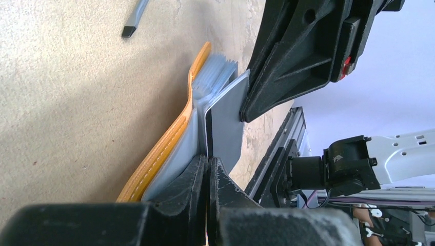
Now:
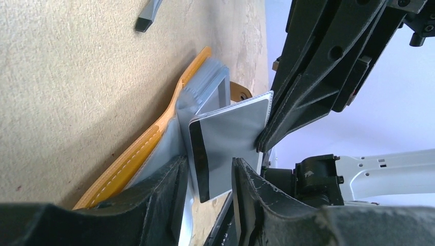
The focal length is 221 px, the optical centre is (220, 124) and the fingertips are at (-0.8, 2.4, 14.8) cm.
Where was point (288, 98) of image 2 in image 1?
[266, 67]
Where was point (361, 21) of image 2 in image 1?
out of view
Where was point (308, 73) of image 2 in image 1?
[283, 40]
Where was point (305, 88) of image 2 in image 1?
[281, 56]
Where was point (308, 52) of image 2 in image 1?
[283, 19]
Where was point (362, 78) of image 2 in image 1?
[354, 42]
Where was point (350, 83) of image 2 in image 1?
[339, 49]
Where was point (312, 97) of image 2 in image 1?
[299, 67]
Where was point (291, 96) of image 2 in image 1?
[268, 65]
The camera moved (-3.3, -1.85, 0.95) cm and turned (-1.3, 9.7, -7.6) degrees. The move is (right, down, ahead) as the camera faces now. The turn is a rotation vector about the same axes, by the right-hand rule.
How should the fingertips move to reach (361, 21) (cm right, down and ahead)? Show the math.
Same point in image 1: out of view, so can't triangulate
Depth by eye ≈ 13.1 cm
Right of the camera ≈ 8.5 cm
Down from the camera ≈ -6.2 cm
From the fingertips = (right, down, depth) − fingertips = (8.5, -6.2, 13.1) − (-0.8, 2.4, 14.8) = (9.3, -8.6, -1.7) cm
Between the fingers? no
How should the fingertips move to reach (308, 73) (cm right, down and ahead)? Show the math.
Same point in image 1: (283, 40)
Lens distortion: small
With the camera's turn undone = (283, 40) rotated by (1.3, -9.7, 7.6) degrees = (255, 44)
Parallax in x = 255 − 308 = -53 px
Pixels from centre = 255 − 220 = 35 px
Depth = (focal length × move right − pixels from centre × move ahead) ÷ parallax = (221 × (-3.3) − 35 × 0.95) ÷ (-53) = (-729.3 − 33.25) ÷ (-53) = -762.55 ÷ (-53) = 14.4 cm
Right of the camera = (x − centre x) × depth ÷ focal length = (308 − 220) × 14.4 ÷ 221 = 5.7 cm
Down from the camera = (y − centre y) × depth ÷ focal length = (73 − 124) × 14.4 ÷ 221 = -3.3 cm
From the fingertips = (right, down, depth) − fingertips = (5.7, -3.3, 14.4) − (-0.8, 2.4, 14.8) = (6.5, -5.7, -0.4) cm
Between the fingers? no
